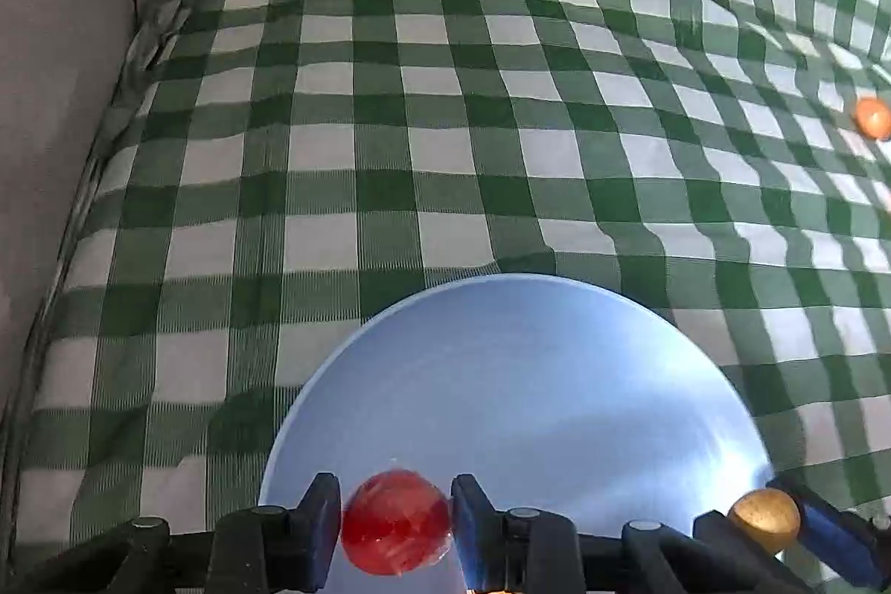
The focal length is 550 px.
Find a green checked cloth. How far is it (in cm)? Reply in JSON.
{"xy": [424, 69], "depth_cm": 29.9}
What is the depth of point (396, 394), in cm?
20.1
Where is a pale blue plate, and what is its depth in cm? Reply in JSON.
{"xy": [553, 388], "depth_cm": 21.4}
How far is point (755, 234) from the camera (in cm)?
26.5
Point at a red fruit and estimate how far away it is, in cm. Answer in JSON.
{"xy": [396, 526], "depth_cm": 13.0}
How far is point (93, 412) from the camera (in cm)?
20.1
